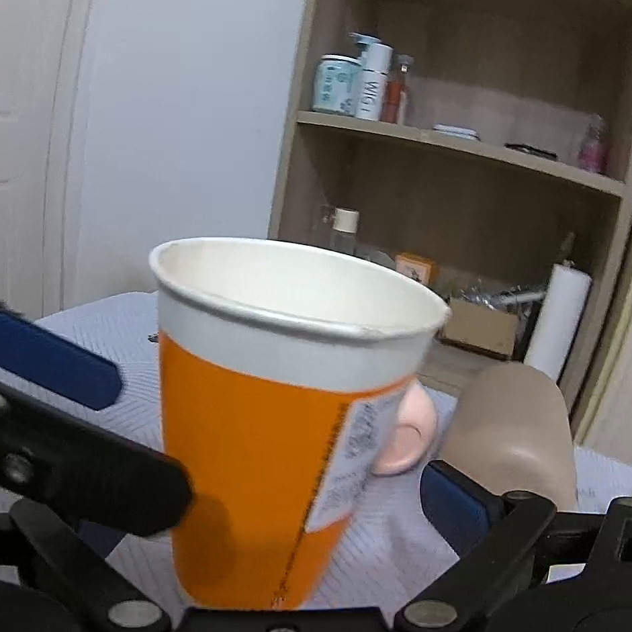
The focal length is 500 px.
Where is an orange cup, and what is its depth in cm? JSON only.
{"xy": [293, 350], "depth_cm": 11.2}
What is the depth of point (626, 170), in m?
0.478
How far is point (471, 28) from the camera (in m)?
0.707
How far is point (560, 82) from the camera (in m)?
0.669
